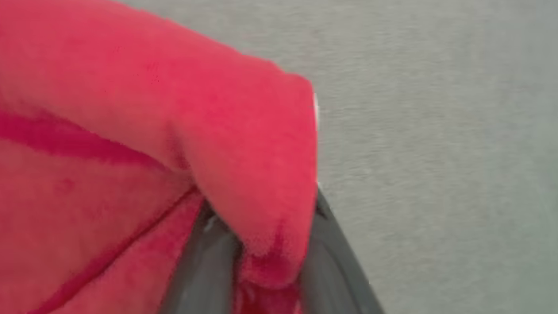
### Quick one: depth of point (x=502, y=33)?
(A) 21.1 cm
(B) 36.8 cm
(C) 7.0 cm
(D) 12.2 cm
(B) 36.8 cm

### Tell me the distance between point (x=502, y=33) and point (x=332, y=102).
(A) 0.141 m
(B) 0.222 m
(B) 0.222 m

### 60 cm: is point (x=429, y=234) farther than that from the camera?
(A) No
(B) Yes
(A) No

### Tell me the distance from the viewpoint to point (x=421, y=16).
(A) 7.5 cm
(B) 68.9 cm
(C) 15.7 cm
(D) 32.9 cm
(D) 32.9 cm

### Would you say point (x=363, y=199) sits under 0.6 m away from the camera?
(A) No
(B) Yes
(B) Yes

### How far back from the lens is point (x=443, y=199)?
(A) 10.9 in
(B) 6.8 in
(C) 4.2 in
(A) 10.9 in

